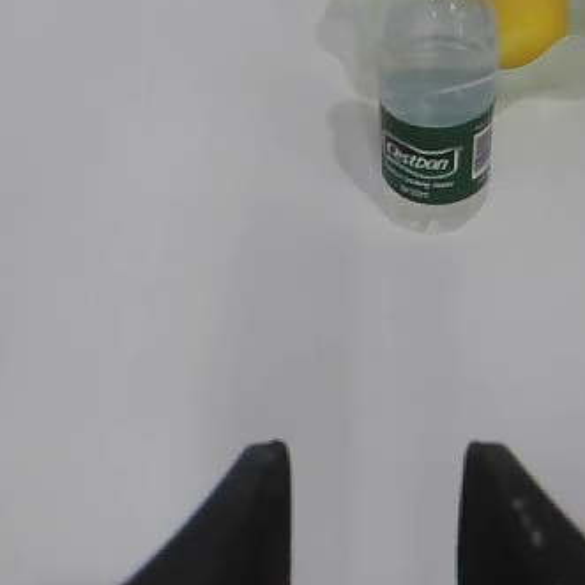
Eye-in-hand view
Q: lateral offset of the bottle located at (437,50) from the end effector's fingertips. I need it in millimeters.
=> It's 34 mm to the right.
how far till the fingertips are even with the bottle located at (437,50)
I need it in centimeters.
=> Roughly 30.5 cm.
